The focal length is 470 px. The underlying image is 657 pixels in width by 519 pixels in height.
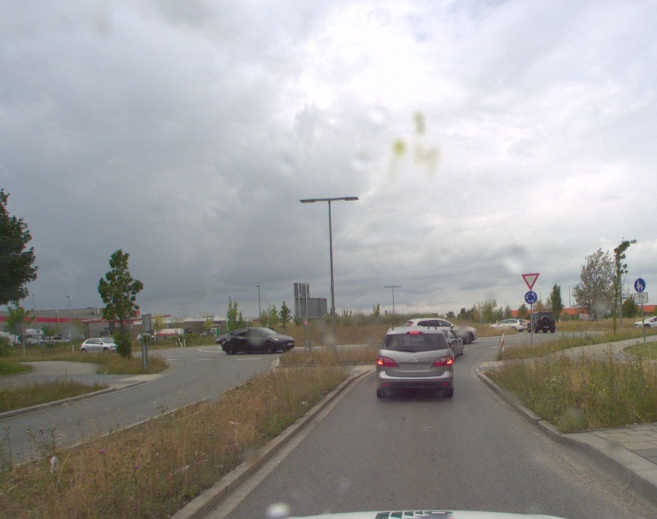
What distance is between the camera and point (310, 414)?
26.9 feet

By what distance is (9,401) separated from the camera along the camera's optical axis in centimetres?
1215

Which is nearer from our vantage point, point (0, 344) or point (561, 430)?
point (561, 430)

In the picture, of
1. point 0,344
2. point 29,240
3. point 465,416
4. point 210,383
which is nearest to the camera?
point 465,416

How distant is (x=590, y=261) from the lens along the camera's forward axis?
6310 centimetres

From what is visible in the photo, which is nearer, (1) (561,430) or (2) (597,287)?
(1) (561,430)

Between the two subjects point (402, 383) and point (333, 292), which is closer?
point (402, 383)

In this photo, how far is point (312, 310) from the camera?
2219cm

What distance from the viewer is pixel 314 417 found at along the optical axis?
27.3ft

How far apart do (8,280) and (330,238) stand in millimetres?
13037

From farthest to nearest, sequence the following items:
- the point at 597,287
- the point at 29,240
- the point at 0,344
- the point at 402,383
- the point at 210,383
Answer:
the point at 0,344
the point at 597,287
the point at 29,240
the point at 210,383
the point at 402,383

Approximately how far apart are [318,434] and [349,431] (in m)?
0.48

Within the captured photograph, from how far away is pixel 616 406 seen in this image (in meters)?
5.95

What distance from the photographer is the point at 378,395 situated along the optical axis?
395 inches

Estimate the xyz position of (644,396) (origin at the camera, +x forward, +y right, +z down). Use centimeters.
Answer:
(610, 467, 195)

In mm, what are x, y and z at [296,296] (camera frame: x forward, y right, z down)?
(21727, -1232, 1677)

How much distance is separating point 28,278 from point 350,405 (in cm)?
1883

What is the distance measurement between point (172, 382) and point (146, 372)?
3.83 metres

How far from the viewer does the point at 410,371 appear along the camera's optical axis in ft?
31.5

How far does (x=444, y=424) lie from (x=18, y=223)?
21.1m

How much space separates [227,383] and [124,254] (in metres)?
15.6

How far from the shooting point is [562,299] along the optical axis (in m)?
70.1

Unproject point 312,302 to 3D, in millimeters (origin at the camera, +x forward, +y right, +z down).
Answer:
(22259, -531, 2003)
